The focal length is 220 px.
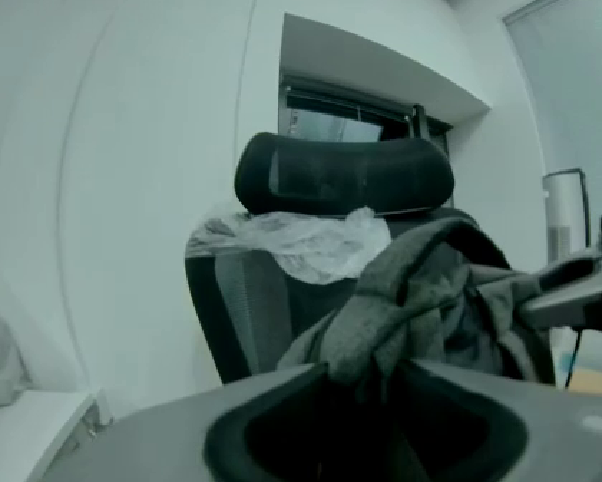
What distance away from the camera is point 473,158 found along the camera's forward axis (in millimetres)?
988

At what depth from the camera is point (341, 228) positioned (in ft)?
1.09

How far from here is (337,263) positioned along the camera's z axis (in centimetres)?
31.0

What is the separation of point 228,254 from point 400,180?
299mm

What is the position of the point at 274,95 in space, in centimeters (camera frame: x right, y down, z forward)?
(-8.1, -37.3, 51.5)

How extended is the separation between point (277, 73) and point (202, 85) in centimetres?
19.2

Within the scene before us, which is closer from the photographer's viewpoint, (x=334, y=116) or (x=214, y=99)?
(x=214, y=99)

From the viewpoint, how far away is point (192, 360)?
1.490 feet

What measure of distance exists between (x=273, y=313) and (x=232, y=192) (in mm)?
305

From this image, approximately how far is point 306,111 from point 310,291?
3.026ft

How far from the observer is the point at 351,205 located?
346 mm

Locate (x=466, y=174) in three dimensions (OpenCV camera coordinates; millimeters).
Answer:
(983, -435, 1051)

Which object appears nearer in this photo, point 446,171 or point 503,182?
point 446,171

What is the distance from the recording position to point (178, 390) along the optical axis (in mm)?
439

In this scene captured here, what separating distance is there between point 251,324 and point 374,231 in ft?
0.77

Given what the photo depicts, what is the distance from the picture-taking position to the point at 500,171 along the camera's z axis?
830 millimetres

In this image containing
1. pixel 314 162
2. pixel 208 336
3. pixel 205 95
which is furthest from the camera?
pixel 205 95

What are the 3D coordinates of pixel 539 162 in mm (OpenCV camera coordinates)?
(1096, -413, 616)

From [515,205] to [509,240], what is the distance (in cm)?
18.8

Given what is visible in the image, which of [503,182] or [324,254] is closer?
[324,254]

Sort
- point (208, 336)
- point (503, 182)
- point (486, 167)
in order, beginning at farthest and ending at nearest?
point (486, 167), point (503, 182), point (208, 336)

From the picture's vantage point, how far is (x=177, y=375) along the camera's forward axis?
44.3 centimetres

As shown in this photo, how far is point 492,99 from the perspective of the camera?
0.80 m
